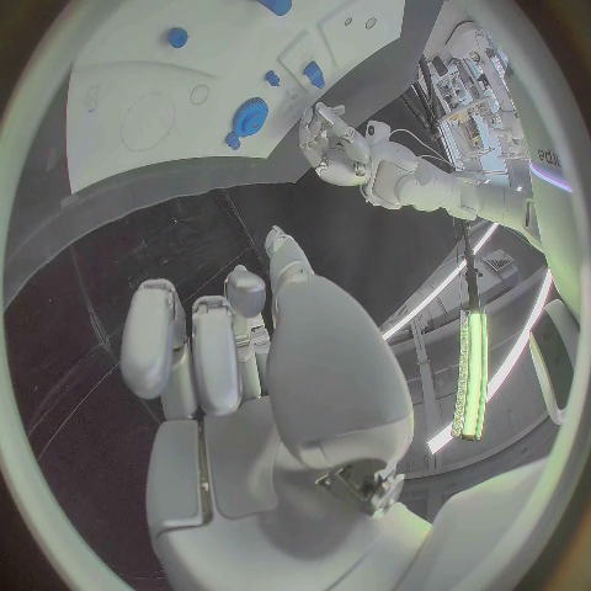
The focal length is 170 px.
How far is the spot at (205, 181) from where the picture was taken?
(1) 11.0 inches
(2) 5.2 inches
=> (1) 11.0 inches
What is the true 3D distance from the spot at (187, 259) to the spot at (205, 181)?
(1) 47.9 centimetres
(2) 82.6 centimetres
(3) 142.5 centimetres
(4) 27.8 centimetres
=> (1) 47.9 centimetres
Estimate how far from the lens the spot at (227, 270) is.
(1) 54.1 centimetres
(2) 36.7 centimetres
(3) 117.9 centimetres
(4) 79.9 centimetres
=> (4) 79.9 centimetres
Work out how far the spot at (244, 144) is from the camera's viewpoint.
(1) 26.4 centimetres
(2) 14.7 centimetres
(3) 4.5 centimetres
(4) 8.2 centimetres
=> (1) 26.4 centimetres
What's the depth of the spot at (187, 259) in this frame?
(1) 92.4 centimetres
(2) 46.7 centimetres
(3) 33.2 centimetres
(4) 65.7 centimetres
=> (4) 65.7 centimetres
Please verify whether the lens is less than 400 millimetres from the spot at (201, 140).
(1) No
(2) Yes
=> (2) Yes
